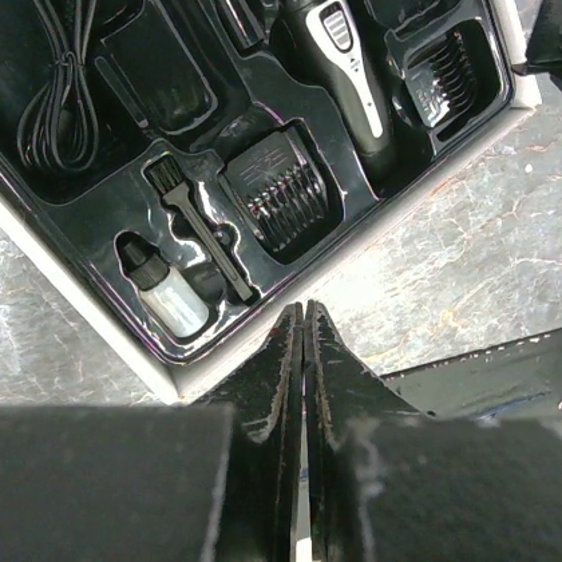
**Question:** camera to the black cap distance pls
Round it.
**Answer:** roughly 23cm

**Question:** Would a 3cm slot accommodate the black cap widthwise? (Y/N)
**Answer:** Y

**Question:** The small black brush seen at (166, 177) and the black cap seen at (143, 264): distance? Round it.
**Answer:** roughly 4cm

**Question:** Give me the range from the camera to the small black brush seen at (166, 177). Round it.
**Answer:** roughly 23cm

